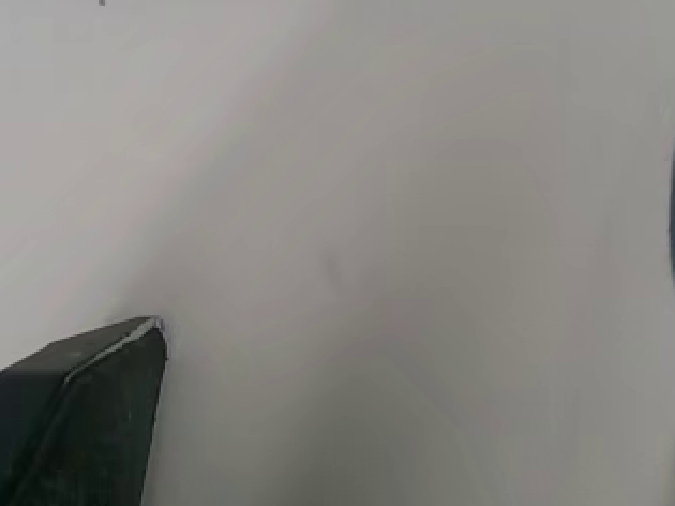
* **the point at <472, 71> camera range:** 12.3 centimeters.
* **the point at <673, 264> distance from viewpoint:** 10.7 centimeters.
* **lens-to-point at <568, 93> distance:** 12.0 centimeters.
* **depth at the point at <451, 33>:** 12.6 centimeters.
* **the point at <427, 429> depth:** 10.3 centimeters.
